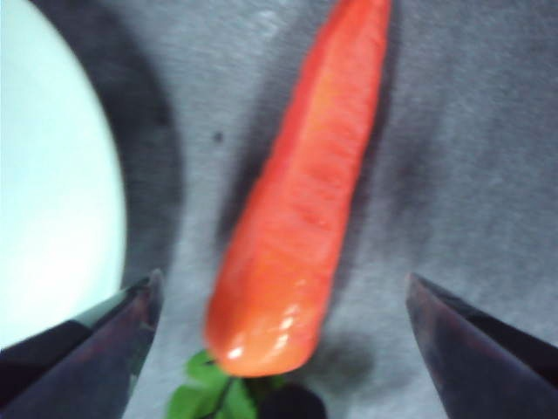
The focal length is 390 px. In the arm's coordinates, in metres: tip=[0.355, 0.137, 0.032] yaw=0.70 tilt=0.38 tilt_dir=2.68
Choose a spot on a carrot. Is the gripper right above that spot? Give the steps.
Carrot: pixel (301, 210)
Spot straight below the gripper: (285, 284)
Offset right in the image ≈ 0.006 m
Offset up in the image ≈ 0.025 m
Image right, in the arm's axes = (cos(yaw), sin(yaw)) = (cos(0.70), sin(0.70)) = (0.765, 0.644)
Image up, in the arm's axes = (-sin(yaw), cos(yaw)) = (-0.644, 0.765)
Move = offset right * image right + offset up * image up = 0.006 * (0.765, 0.644) + 0.025 * (-0.644, 0.765) = (-0.012, 0.023) m
New position = tip + move = (0.355, 0.137) + (-0.012, 0.023) = (0.343, 0.160) m
Length of the move = sqrt((-0.012)^2 + 0.023^2) = 0.026 m
Lined up (within 0.02 m)? 0.026 >= 0.02, so no
